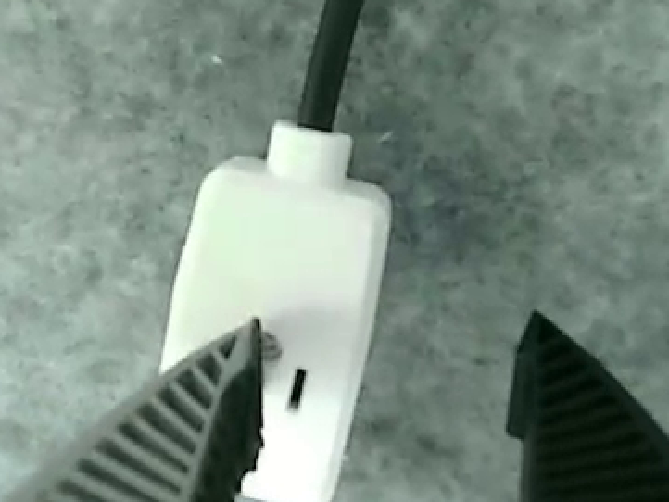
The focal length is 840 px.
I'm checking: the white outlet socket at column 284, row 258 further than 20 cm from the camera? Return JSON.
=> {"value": false}
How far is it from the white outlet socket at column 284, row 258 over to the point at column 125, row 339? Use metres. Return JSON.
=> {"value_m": 0.031}
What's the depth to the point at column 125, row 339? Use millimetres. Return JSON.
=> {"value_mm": 127}
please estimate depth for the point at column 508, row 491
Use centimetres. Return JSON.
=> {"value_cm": 13.2}
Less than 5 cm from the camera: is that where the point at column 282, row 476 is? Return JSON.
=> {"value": false}
